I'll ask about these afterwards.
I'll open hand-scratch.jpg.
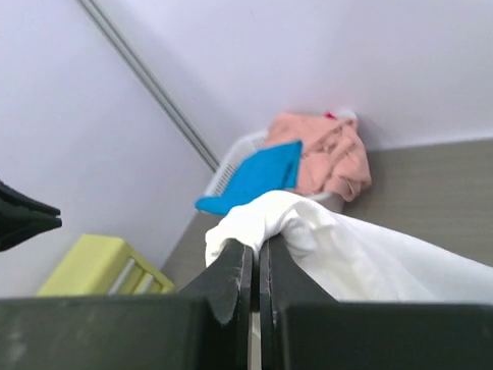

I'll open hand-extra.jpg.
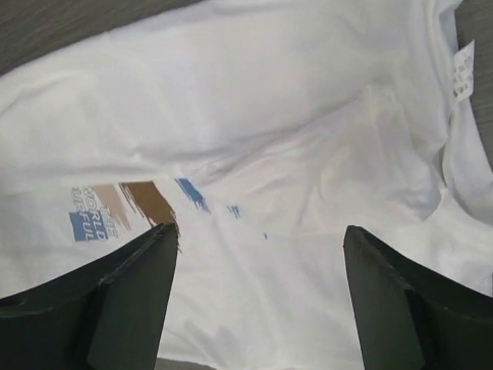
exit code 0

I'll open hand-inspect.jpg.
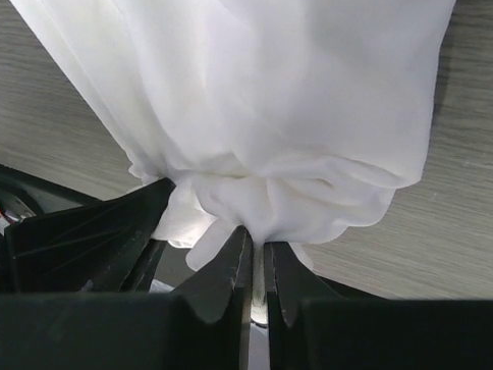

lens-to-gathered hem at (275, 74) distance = 11.7 centimetres.
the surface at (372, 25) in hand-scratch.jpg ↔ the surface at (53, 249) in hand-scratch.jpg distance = 80.1 centimetres.
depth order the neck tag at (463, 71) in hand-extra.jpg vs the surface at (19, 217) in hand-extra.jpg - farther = The surface at (19, 217) in hand-extra.jpg.
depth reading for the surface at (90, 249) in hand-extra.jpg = 42.9 centimetres.
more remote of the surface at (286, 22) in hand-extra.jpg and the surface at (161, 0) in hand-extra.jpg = The surface at (161, 0) in hand-extra.jpg.
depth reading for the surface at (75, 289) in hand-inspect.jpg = 17.1 centimetres.
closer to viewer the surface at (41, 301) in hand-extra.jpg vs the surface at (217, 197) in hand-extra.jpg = The surface at (41, 301) in hand-extra.jpg.
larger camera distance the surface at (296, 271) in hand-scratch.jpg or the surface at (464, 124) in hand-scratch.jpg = The surface at (464, 124) in hand-scratch.jpg.
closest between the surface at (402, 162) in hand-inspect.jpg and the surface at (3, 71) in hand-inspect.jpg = The surface at (402, 162) in hand-inspect.jpg.
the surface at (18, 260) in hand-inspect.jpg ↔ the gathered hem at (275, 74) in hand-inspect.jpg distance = 13.4 centimetres.
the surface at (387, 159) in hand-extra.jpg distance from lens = 25.4 centimetres.
